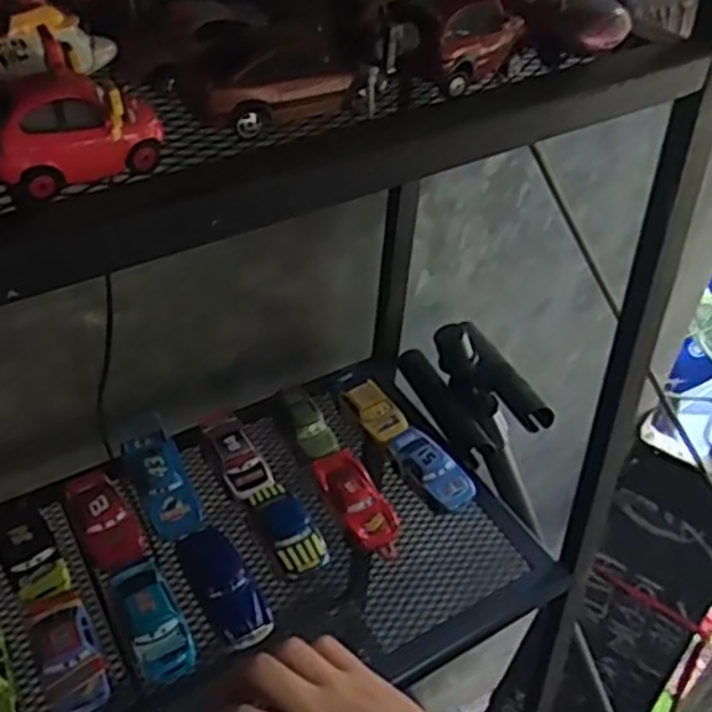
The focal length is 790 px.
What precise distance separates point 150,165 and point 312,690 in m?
0.31

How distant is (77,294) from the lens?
527mm

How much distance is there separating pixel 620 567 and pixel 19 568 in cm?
96.2

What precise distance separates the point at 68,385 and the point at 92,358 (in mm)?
34

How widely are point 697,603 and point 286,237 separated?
3.057 feet

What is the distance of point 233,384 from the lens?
62.9cm

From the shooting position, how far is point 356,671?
0.46 metres

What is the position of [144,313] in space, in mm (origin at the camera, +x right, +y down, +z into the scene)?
(-152, -30, 563)

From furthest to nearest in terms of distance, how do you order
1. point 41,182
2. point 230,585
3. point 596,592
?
point 596,592 → point 230,585 → point 41,182

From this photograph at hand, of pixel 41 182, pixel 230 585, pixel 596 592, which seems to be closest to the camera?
pixel 41 182

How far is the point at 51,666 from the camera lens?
1.485 ft

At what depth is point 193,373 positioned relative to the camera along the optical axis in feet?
1.97

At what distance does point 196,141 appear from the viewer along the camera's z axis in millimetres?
255

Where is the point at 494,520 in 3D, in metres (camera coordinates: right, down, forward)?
(0.099, 0.118, 0.567)

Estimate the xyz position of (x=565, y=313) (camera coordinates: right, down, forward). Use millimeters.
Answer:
(227, -46, 854)

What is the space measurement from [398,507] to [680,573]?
30.06 inches

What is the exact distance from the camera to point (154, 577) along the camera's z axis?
1.631 ft

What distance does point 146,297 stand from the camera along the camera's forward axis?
55.8 cm

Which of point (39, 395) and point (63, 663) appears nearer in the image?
point (63, 663)

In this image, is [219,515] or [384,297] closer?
[219,515]

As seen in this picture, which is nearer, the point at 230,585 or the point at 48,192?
the point at 48,192

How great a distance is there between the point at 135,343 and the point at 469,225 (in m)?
0.30

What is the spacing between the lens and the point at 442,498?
562 millimetres
